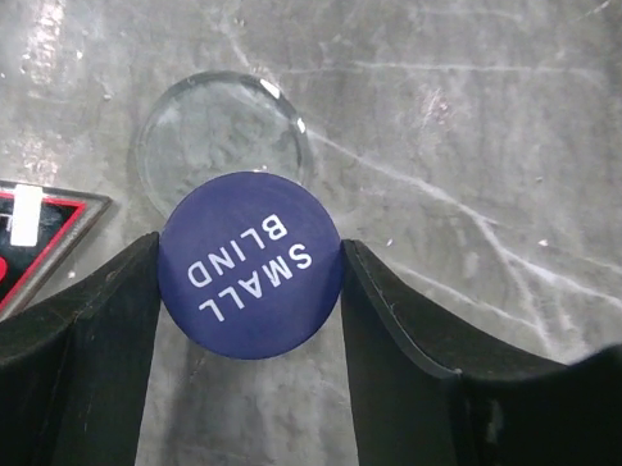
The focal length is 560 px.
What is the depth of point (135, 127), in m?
0.192
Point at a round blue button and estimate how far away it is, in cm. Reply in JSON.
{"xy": [248, 237], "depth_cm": 13.7}
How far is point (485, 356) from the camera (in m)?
0.073
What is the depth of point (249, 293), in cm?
13.4
